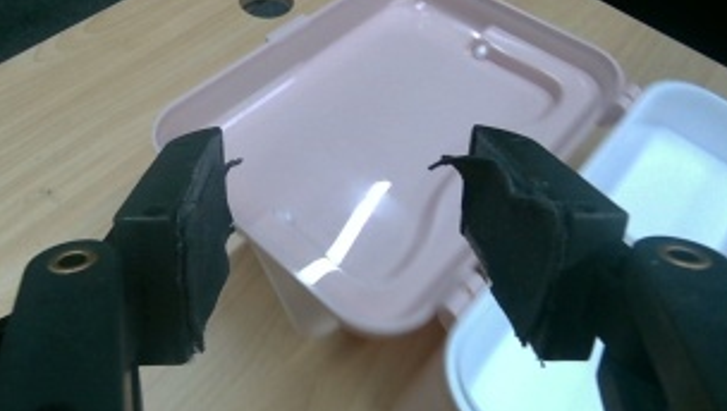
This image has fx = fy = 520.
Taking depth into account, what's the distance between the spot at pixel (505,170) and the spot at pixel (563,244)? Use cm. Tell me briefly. 1.9cm
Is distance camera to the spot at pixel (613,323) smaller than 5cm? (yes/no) no
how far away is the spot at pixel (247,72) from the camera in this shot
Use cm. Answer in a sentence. The depth is 28.0cm.
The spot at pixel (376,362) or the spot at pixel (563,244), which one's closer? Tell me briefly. The spot at pixel (563,244), I think.
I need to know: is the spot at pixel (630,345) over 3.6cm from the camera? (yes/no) yes
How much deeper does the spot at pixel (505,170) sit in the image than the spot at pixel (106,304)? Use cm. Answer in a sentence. The spot at pixel (505,170) is 3.2cm farther back.
